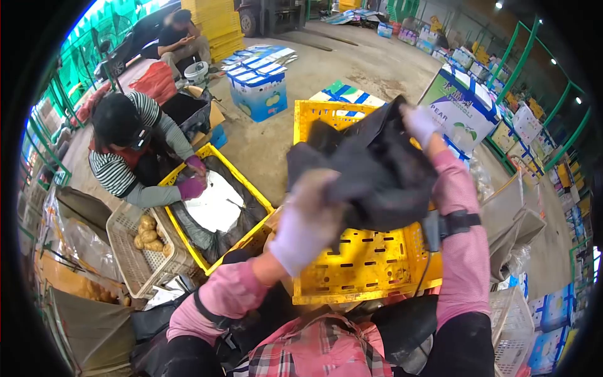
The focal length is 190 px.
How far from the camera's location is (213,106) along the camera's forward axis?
0.878 metres

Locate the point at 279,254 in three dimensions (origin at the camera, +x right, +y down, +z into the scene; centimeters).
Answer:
(-3.9, 6.5, 23.8)

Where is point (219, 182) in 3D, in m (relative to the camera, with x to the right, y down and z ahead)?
(-0.424, -0.098, 0.827)

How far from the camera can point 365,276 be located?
1.788 feet

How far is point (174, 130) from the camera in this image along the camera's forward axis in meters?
0.682

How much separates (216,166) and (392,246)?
34.19 inches

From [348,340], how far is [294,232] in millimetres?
212

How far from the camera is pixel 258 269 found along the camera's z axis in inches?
9.54

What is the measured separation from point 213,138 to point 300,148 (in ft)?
2.998

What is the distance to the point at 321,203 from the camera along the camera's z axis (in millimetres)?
236

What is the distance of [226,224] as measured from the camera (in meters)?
0.752

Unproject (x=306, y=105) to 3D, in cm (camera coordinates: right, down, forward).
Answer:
(-1.3, -32.5, 58.6)

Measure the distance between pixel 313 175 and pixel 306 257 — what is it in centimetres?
10.3

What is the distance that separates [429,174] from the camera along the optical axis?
0.800 ft

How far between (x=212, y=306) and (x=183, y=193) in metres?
0.677

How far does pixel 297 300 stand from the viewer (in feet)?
1.040

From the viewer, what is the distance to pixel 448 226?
24.5 centimetres

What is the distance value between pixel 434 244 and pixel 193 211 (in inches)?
36.65
